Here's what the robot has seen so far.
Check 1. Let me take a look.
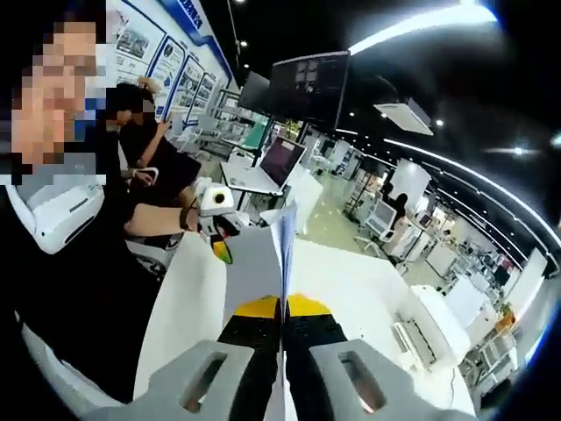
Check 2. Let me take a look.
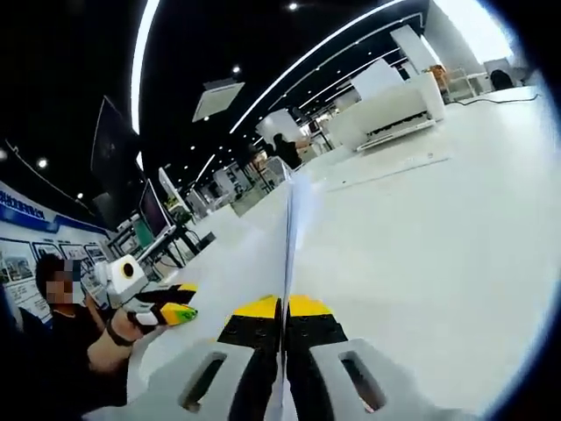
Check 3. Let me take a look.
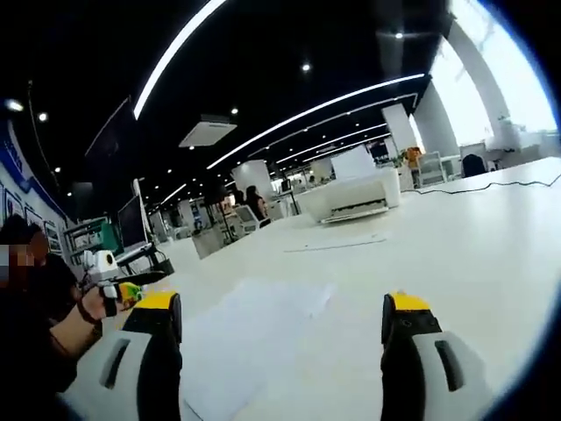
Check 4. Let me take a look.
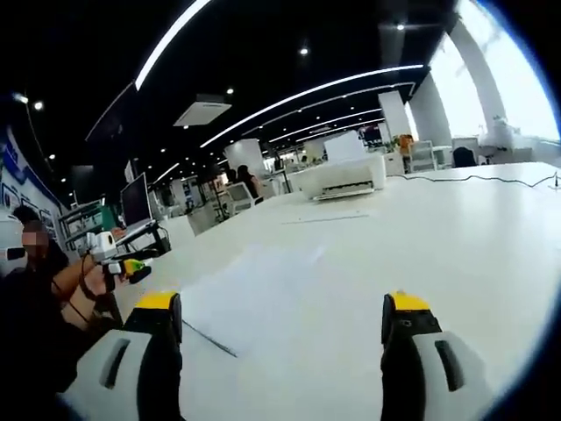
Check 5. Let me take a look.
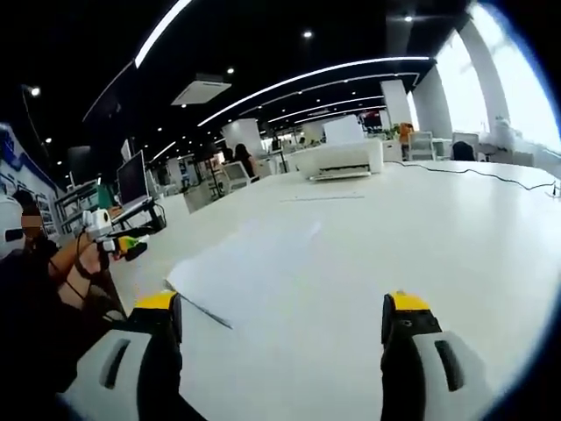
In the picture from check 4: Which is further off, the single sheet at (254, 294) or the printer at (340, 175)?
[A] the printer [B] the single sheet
[A] the printer
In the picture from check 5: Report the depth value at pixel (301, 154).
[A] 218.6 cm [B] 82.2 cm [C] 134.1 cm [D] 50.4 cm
[B] 82.2 cm
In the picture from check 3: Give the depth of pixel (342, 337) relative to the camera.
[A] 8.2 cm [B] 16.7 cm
[B] 16.7 cm
